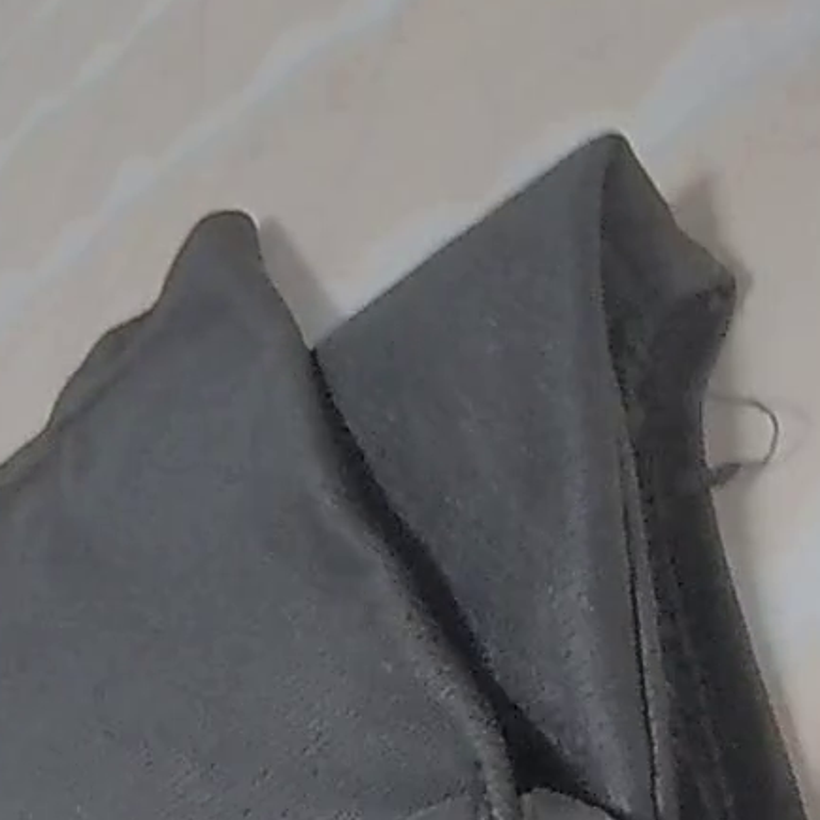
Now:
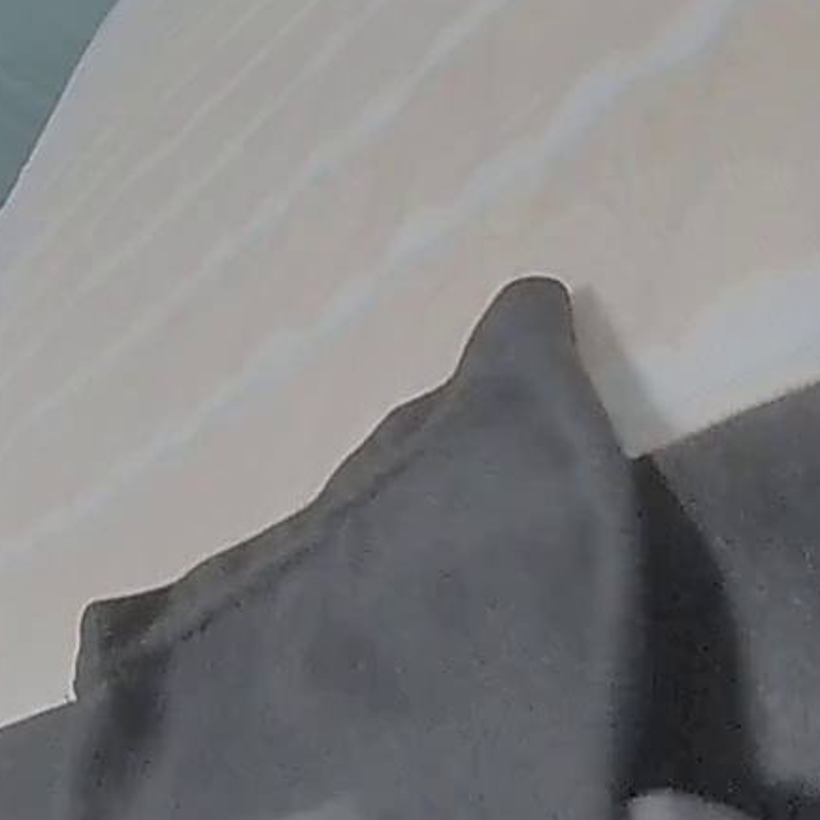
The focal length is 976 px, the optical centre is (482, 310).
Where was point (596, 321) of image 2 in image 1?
[283, 249]
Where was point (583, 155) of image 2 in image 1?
[275, 112]
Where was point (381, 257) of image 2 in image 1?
[98, 203]
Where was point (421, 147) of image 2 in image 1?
[134, 101]
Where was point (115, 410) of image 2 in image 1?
out of view
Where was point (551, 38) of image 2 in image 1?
[253, 2]
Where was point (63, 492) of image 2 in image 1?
out of view
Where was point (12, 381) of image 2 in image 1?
out of view
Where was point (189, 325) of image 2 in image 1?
out of view
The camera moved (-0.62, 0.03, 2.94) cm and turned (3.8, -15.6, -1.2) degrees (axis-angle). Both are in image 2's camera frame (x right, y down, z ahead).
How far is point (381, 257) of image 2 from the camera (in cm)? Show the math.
In image 1: (98, 203)
Lens distortion: too large to triangulate
Depth by eye ≈ 23.6 cm
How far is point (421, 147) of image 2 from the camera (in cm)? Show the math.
In image 1: (134, 101)
Lens distortion: too large to triangulate
Depth by eye ≈ 25.2 cm
